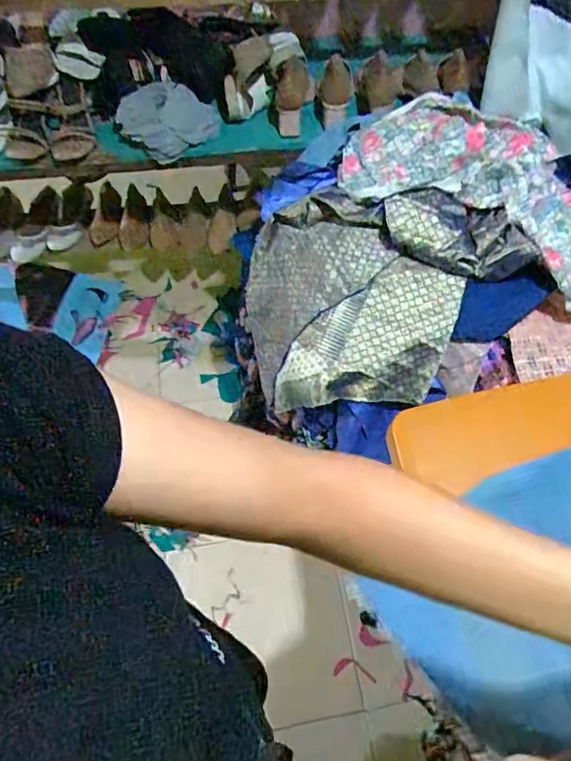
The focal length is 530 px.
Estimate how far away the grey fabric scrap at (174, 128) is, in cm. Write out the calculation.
Endpoints: (130, 93), (201, 145)
Actual size ~ 18.8 cm
Apparent size = sqrt((201 - 130)**2 + (145 - 93)**2) = 88 px
Distance = focal length * actual size / apparent size = 530 * 18.8 / 88 = 113.2 cm
